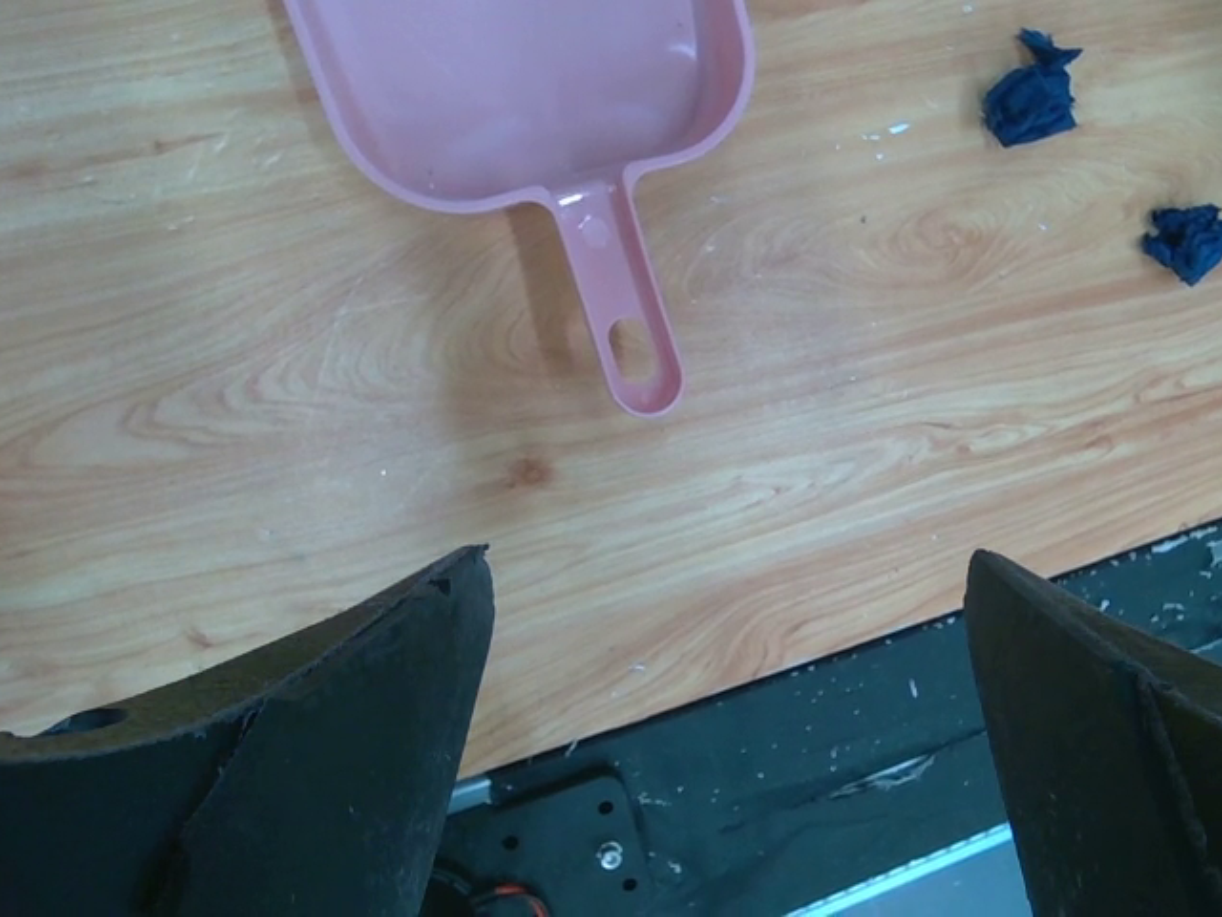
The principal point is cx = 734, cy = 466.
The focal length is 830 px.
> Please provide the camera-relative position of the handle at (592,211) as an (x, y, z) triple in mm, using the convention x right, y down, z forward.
-48, -86, 277
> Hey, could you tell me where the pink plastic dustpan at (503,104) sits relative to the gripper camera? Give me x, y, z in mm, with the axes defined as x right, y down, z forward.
-81, -126, 287
